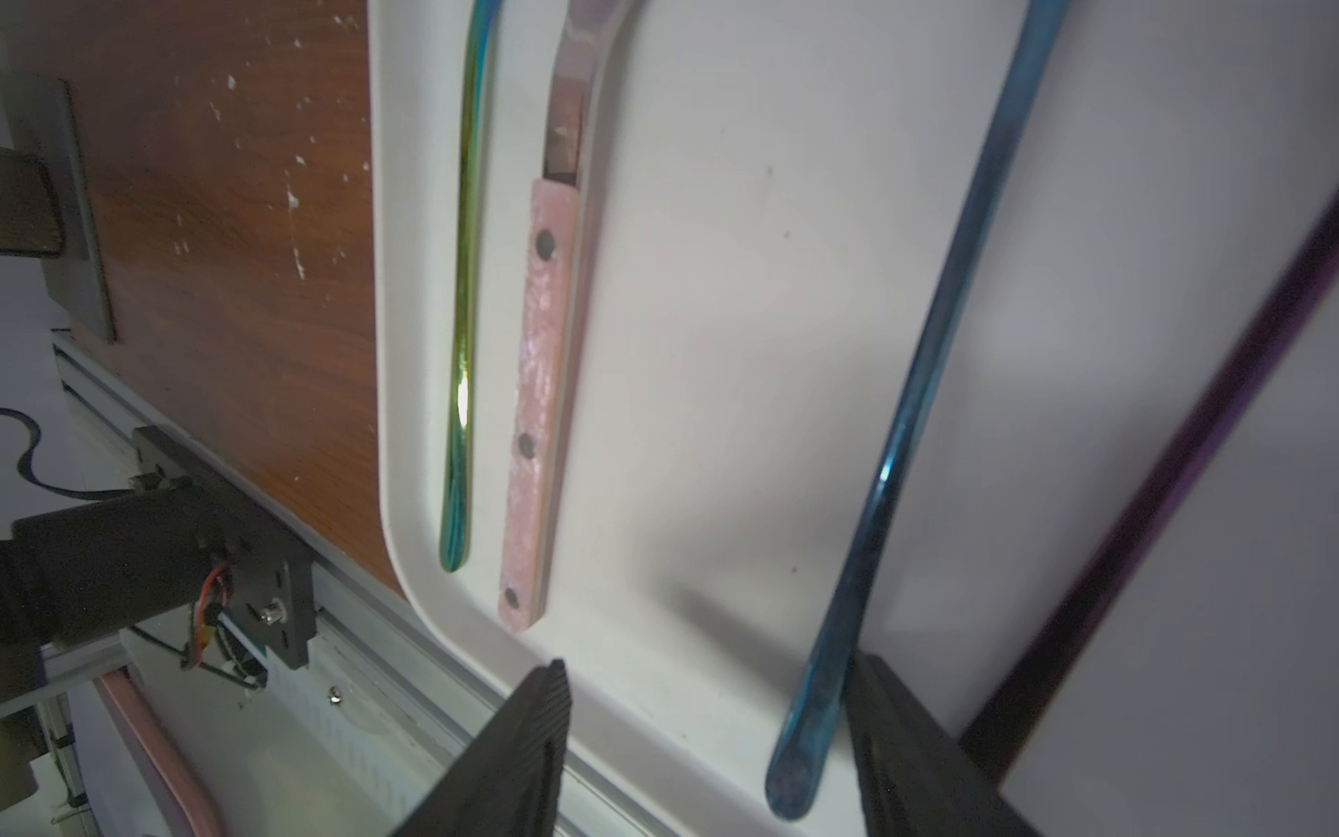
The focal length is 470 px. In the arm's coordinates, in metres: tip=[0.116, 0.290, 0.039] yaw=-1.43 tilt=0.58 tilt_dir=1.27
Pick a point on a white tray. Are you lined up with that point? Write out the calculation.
White tray: at (726, 325)
Going straight down, the gripper lands at: (721, 632)
Gap right in the image ≈ -0.001 m
Gap up in the image ≈ 0.067 m
Image right, in the arm's axes = (cos(yaw), sin(yaw)) = (cos(-1.43), sin(-1.43)) = (0.140, -0.990)
Image up, in the arm's axes = (-sin(yaw), cos(yaw)) = (0.990, 0.140)
Move = gap right * image right + gap up * image up = -0.001 * (0.140, -0.990) + 0.067 * (0.990, 0.140) = (0.066, 0.010) m
Goal = tip + move = (0.116, 0.290) + (0.066, 0.010) = (0.182, 0.300) m
Distance to move = sqrt(0.066^2 + 0.010^2) = 0.067 m
Lined up (within 0.02 m)? 0.067 >= 0.02, so no
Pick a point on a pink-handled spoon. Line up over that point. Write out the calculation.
Pink-handled spoon: at (539, 404)
Going straight down, the gripper lands at: (721, 632)
Gap right in the image ≈ -0.044 m
Gap up in the image ≈ 0.049 m
Image right, in the arm's axes = (cos(yaw), sin(yaw)) = (cos(-1.43), sin(-1.43)) = (0.140, -0.990)
Image up, in the arm's axes = (-sin(yaw), cos(yaw)) = (0.990, 0.140)
Move = gap right * image right + gap up * image up = -0.044 * (0.140, -0.990) + 0.049 * (0.990, 0.140) = (0.042, 0.050) m
Goal = tip + move = (0.116, 0.290) + (0.042, 0.050) = (0.158, 0.340) m
Distance to move = sqrt(0.042^2 + 0.050^2) = 0.065 m
Already lined up (within 0.02 m)? 0.065 >= 0.02, so no
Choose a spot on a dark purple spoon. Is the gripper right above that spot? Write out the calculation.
Dark purple spoon: at (1188, 460)
Going straight down, the gripper lands at: (721, 632)
Gap right in the image ≈ 0.071 m
Gap up in the image ≈ 0.052 m
Image right, in the arm's axes = (cos(yaw), sin(yaw)) = (cos(-1.43), sin(-1.43)) = (0.140, -0.990)
Image up, in the arm's axes = (-sin(yaw), cos(yaw)) = (0.990, 0.140)
Move = gap right * image right + gap up * image up = 0.071 * (0.140, -0.990) + 0.052 * (0.990, 0.140) = (0.061, -0.063) m
Goal = tip + move = (0.116, 0.290) + (0.061, -0.063) = (0.177, 0.227) m
Distance to move = sqrt(0.061^2 + (-0.063)^2) = 0.088 m
Lined up (within 0.02 m)? 0.088 >= 0.02, so no
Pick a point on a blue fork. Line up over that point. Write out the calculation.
Blue fork: at (946, 291)
Going straight down, the gripper lands at: (721, 632)
Gap right in the image ≈ 0.038 m
Gap up in the image ≈ 0.073 m
Image right, in the arm's axes = (cos(yaw), sin(yaw)) = (cos(-1.43), sin(-1.43)) = (0.140, -0.990)
Image up, in the arm's axes = (-sin(yaw), cos(yaw)) = (0.990, 0.140)
Move = gap right * image right + gap up * image up = 0.038 * (0.140, -0.990) + 0.073 * (0.990, 0.140) = (0.078, -0.027) m
Goal = tip + move = (0.116, 0.290) + (0.078, -0.027) = (0.194, 0.263) m
Distance to move = sqrt(0.078^2 + (-0.027)^2) = 0.083 m
Already lined up (within 0.02 m)? 0.083 >= 0.02, so no
